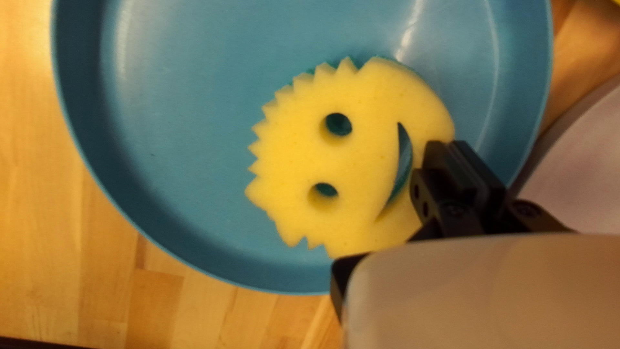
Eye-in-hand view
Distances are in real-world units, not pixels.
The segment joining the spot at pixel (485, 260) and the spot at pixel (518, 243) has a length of 1.1 centimetres.
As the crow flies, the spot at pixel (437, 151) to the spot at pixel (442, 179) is 1.4 centimetres.
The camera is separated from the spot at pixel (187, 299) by 26.2 centimetres.
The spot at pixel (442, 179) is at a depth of 13.2 centimetres.
